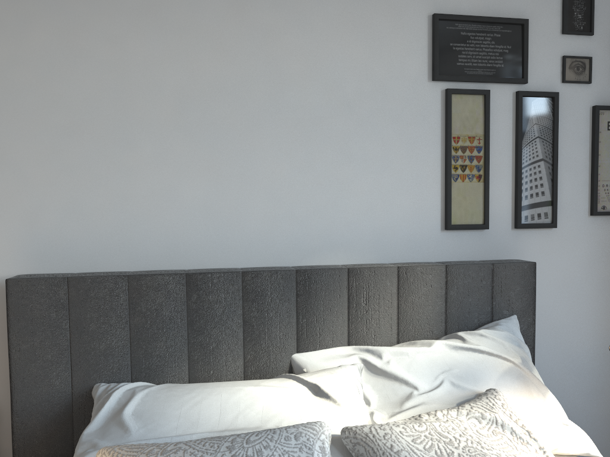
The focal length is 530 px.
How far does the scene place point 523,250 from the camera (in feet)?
6.48

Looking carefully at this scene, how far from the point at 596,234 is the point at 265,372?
1.37 m

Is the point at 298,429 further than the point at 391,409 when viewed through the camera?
No

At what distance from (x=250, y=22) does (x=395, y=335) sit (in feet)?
3.73

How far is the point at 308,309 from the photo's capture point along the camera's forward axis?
1.67 metres

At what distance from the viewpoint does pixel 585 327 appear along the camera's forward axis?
6.70ft

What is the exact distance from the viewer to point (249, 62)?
1756mm

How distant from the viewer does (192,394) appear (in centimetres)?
144

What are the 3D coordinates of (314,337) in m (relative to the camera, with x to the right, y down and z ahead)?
(0.03, 0.31, 1.67)

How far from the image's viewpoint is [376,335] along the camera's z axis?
1711 mm

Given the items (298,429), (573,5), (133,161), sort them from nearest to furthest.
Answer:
1. (298,429)
2. (133,161)
3. (573,5)

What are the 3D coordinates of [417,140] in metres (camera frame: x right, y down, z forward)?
(0.40, -0.35, 1.88)

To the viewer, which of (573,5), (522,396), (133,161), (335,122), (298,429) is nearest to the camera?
(298,429)

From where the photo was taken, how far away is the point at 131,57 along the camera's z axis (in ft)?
5.54

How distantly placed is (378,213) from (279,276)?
1.49 feet

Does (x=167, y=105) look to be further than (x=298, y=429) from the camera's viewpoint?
Yes

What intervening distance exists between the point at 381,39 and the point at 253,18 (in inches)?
17.6

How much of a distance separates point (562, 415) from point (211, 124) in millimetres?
1410

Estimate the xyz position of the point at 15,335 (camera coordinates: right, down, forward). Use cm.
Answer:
(-83, 28, 151)

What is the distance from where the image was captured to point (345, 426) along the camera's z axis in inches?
49.1

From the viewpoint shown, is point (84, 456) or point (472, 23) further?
point (472, 23)

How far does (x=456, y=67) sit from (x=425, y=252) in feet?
2.19

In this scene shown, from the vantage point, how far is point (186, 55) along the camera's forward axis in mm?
1718
